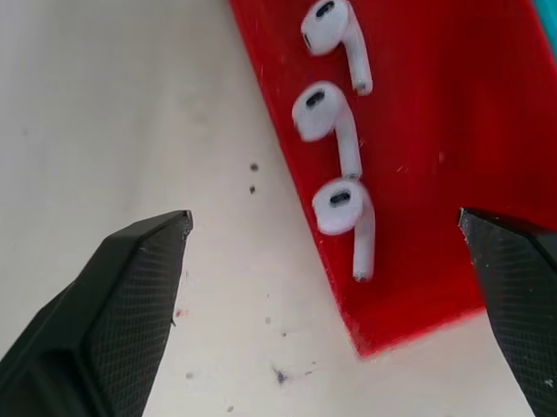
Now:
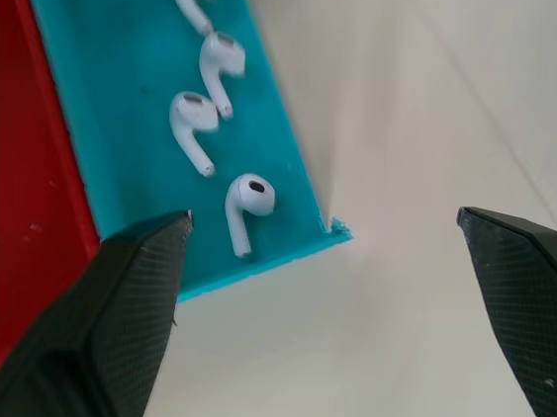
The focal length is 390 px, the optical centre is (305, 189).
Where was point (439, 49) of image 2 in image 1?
out of view
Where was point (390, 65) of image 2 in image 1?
out of view
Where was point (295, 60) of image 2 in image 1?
out of view
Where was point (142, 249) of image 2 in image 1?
on the gripper
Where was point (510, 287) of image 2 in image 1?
on the gripper
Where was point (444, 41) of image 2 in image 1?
out of view
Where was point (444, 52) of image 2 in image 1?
out of view
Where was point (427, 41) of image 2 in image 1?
out of view
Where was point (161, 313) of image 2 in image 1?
on the gripper
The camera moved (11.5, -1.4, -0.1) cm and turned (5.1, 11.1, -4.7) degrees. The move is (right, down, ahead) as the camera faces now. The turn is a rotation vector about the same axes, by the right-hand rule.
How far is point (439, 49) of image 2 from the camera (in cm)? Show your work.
Match in image 1: out of view, so can't triangulate
Estimated depth ~ 21.3 cm
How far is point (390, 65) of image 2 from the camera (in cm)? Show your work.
Match in image 1: out of view, so can't triangulate
Estimated depth ~ 20.3 cm
